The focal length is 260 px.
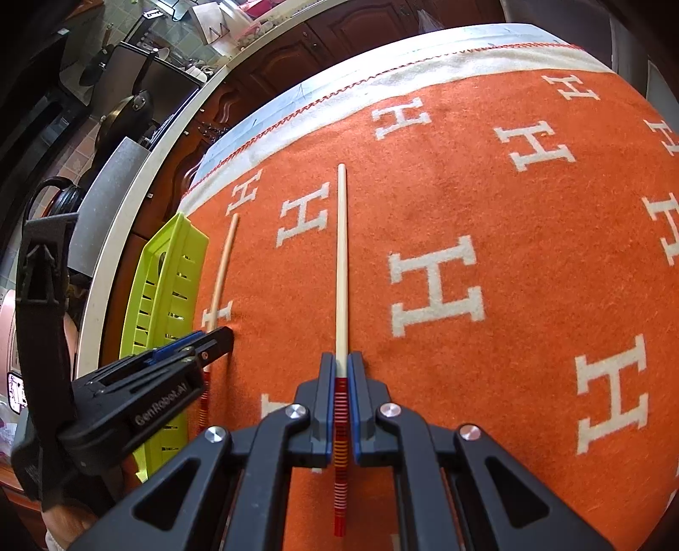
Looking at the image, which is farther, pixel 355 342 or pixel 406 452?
pixel 355 342

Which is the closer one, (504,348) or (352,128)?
(504,348)

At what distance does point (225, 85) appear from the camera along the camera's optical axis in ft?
2.133

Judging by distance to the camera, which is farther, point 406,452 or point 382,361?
point 382,361

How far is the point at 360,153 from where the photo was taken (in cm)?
17.9

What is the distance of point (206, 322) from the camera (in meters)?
0.207

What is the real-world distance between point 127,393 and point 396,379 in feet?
0.399

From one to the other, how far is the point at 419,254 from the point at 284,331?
92 millimetres

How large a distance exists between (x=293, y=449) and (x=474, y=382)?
78mm

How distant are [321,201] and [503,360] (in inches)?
6.03

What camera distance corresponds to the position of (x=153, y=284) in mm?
277

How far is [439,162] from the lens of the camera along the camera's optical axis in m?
0.141

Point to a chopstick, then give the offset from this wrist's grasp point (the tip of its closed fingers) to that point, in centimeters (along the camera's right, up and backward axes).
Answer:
[341, 254], offset (0.0, 5.9, -2.3)

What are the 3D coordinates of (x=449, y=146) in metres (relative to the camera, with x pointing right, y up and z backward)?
(0.072, 0.095, -0.140)

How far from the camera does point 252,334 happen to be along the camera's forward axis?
0.172 m

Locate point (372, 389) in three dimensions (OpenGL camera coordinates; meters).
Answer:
(0.013, -0.038, -0.095)

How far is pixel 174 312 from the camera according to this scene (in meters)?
0.202

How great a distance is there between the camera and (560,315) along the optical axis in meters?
0.084
